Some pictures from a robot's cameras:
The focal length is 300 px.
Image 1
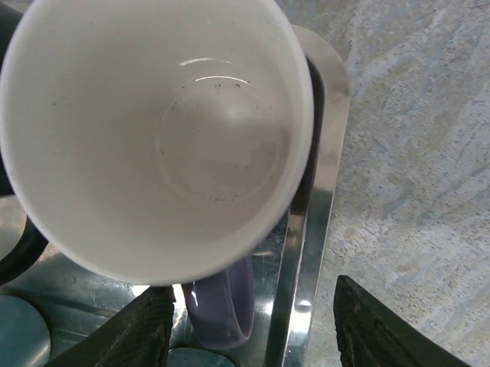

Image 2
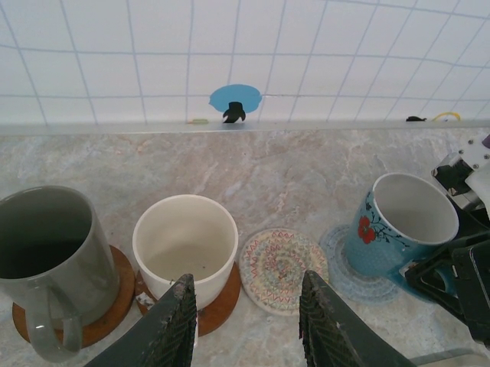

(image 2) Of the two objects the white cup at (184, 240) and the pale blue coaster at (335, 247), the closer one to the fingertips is the white cup.
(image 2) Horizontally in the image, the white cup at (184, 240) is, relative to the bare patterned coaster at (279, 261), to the left.
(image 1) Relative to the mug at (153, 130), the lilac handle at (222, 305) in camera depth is closer.
